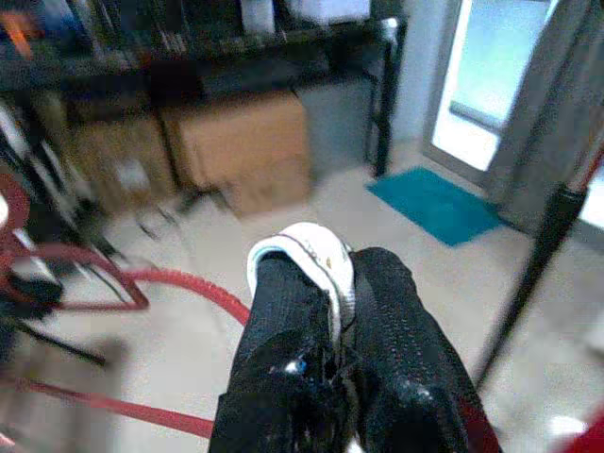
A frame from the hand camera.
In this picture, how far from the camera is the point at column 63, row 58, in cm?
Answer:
106.4 cm
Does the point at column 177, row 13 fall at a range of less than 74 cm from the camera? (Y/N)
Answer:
N
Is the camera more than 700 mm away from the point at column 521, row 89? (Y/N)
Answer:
Y
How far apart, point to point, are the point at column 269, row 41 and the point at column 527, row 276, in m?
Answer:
1.020 m
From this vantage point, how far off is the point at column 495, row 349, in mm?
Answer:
554 mm
